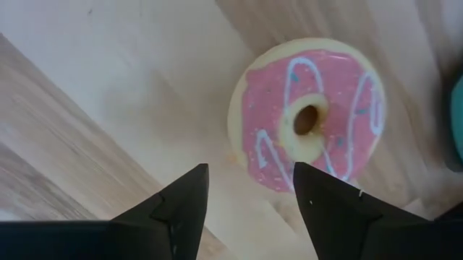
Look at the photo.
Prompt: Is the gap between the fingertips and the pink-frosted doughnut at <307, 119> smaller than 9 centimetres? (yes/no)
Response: Yes

